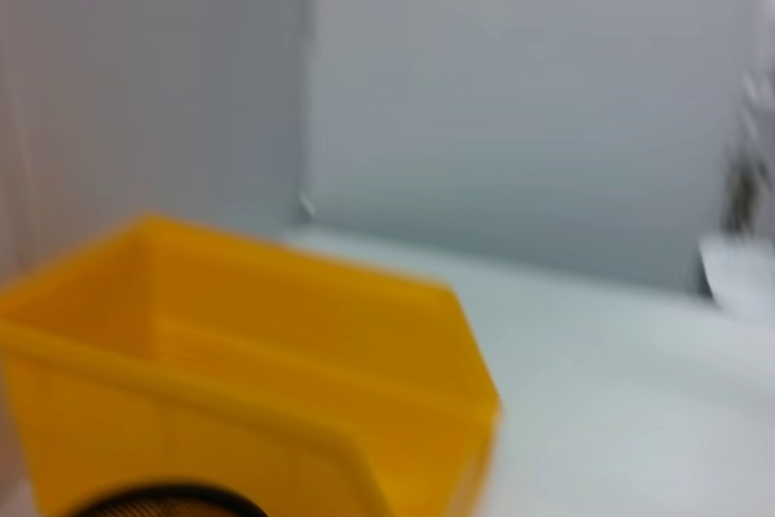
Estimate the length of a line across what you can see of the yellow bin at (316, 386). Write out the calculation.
Physical span ≈ 24.0 cm
Edges: (0, 360), (480, 481)
Apparent span = √((480 - 0)² + (481 - 360)²) = 495 px
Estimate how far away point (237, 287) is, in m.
0.471
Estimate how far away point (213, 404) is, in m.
0.341
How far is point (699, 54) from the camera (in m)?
0.728
